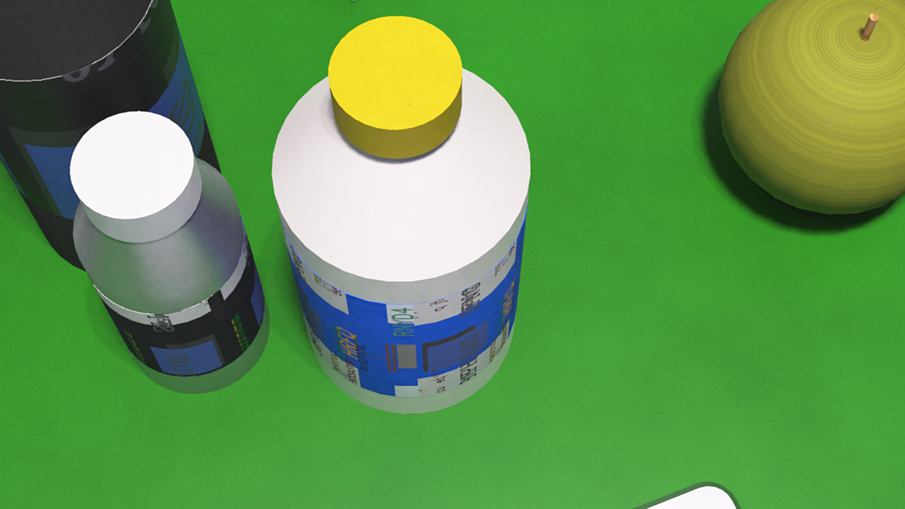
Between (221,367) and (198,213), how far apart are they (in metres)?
0.073

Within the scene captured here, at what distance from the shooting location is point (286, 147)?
0.353 meters

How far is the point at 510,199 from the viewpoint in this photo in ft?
1.146

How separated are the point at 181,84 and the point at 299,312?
87 millimetres

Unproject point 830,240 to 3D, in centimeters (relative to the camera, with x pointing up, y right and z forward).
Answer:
(0.4, 12.0, 45.6)

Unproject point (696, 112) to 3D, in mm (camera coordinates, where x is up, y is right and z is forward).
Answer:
(47, 81, 477)

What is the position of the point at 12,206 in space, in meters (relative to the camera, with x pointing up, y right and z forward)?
(0.016, -0.142, 0.462)

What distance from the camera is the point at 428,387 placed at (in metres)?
0.412

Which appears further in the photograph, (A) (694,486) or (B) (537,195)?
(B) (537,195)

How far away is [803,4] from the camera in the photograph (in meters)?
0.422

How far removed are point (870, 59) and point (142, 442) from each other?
0.788ft

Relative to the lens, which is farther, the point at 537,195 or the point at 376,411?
the point at 537,195

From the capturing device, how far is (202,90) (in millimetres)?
481

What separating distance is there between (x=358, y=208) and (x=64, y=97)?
0.267 ft

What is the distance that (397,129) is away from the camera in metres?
0.314

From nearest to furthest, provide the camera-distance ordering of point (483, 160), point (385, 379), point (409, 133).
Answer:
point (409, 133) < point (483, 160) < point (385, 379)

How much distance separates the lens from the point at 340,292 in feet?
1.179

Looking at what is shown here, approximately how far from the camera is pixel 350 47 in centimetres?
32.3

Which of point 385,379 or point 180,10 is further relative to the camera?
point 180,10

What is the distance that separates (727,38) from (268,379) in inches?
7.66

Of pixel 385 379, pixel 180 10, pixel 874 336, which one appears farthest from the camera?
pixel 180 10

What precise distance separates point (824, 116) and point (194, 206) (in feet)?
0.592

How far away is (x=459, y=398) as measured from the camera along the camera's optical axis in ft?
1.411
